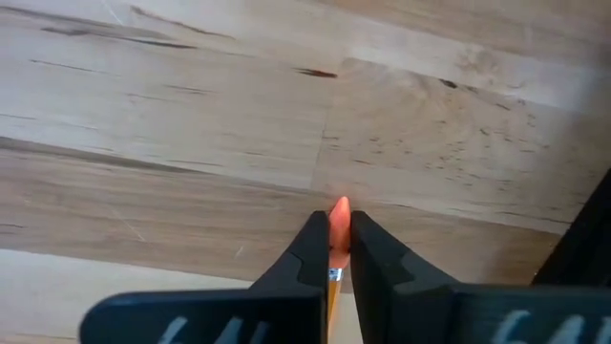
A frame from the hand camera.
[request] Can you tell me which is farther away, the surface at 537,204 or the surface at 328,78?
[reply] The surface at 537,204, it's more distant.
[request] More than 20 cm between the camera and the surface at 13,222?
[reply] no
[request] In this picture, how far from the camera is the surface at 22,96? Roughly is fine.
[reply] Looks like 9 cm.
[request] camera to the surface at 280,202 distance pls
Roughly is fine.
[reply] The depth is 11 cm.
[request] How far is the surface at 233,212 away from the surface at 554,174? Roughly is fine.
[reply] 11 cm or so.
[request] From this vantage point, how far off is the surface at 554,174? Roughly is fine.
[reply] Its depth is about 11 cm.
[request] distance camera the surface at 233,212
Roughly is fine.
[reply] Looks like 11 cm.
